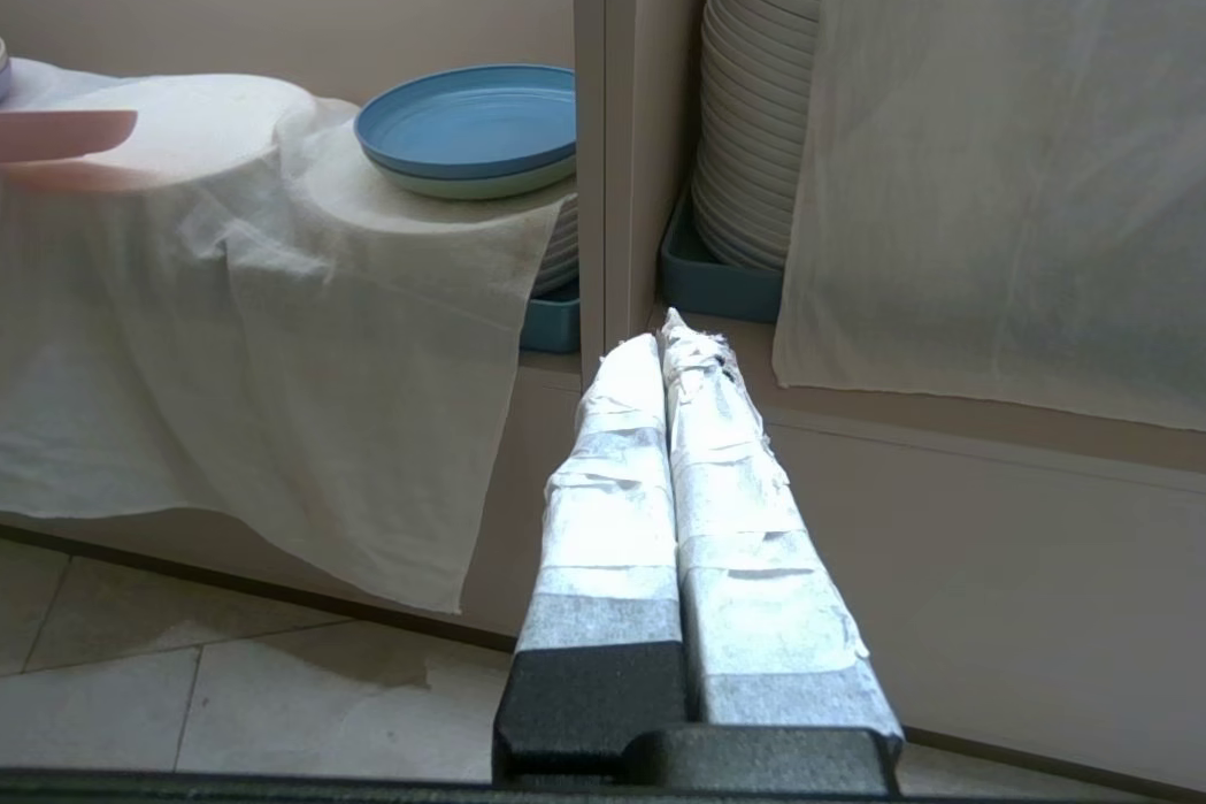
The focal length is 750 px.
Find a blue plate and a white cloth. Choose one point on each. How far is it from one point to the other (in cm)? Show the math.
Blue plate: at (473, 123), depth ≈ 57.8 cm
White cloth: at (191, 324), depth ≈ 53.3 cm
Offset in the image plane ≈ 25.3 cm
Depth offset = 57.8 - 53.3 = 4.5 cm
Straight-line distance = √(offset in the image plane² + depth offset²) = √(25.3² + 4.5²) = 25.7 cm
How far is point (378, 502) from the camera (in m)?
0.572
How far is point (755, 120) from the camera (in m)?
0.460
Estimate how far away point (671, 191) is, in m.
0.511
